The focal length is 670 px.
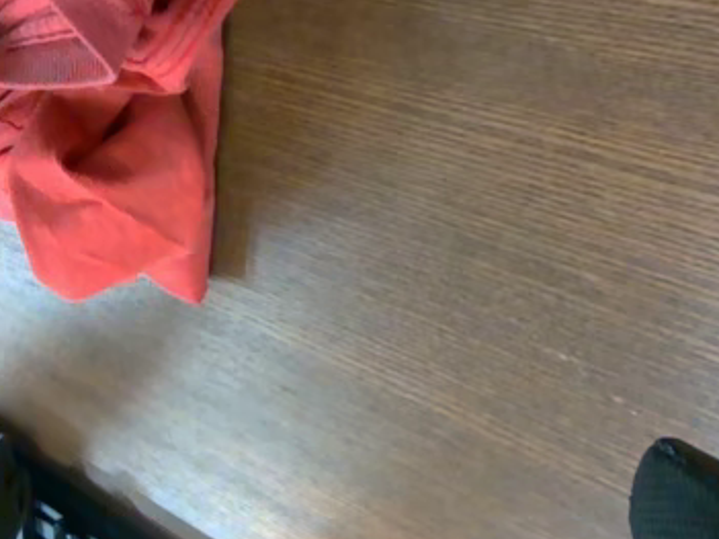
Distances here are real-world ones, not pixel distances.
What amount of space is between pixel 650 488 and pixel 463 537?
179 millimetres

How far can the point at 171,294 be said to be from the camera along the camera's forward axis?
0.297 meters

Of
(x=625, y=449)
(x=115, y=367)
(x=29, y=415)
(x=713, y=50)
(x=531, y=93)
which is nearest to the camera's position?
(x=713, y=50)

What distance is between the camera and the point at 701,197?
0.607ft

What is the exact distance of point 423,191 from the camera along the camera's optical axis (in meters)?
0.223

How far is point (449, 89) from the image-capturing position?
0.208m

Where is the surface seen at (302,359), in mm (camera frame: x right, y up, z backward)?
(-24, -36, -272)

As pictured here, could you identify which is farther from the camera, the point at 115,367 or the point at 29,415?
the point at 29,415

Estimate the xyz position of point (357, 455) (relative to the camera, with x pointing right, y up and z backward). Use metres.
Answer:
(-0.001, -0.075, -0.273)

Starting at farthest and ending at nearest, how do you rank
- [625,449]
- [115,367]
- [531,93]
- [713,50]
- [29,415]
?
[29,415], [115,367], [625,449], [531,93], [713,50]

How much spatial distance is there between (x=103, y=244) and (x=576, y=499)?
0.180 meters

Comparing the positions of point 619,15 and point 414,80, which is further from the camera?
point 414,80

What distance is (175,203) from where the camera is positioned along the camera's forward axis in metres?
0.226

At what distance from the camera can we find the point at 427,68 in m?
0.209

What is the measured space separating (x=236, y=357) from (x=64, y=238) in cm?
10.4

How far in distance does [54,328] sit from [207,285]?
0.119 meters

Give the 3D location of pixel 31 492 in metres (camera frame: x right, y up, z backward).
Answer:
(-0.188, -0.128, -0.379)

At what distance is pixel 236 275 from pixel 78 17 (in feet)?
0.435

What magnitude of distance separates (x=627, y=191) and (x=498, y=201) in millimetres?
38

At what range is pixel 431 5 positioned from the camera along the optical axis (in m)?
0.202

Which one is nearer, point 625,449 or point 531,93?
point 531,93

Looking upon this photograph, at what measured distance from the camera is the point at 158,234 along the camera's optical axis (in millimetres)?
225

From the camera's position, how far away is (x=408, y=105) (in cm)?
21.6
